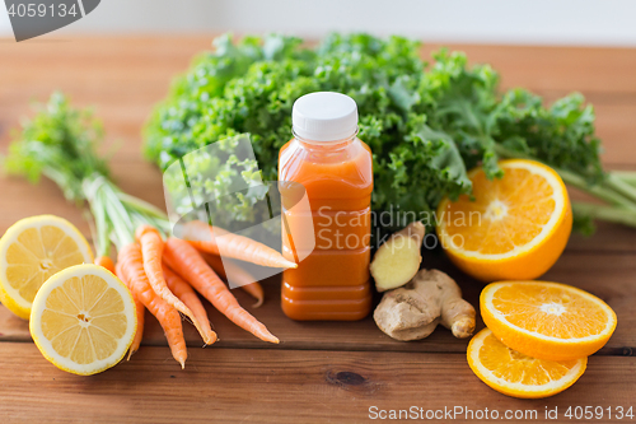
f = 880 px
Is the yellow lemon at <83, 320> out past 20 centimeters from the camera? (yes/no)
yes

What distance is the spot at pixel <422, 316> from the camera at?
56.2 centimeters

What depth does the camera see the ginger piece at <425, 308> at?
56.5 centimeters

